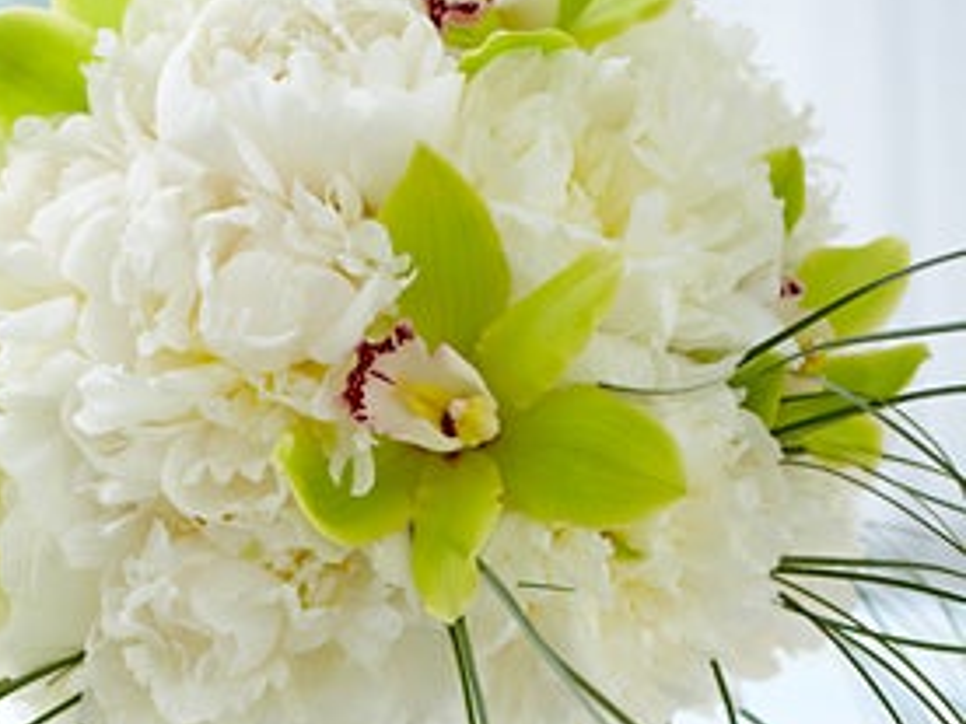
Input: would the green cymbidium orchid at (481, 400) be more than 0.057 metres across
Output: yes
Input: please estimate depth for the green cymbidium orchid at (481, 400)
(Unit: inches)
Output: about 45.0 inches
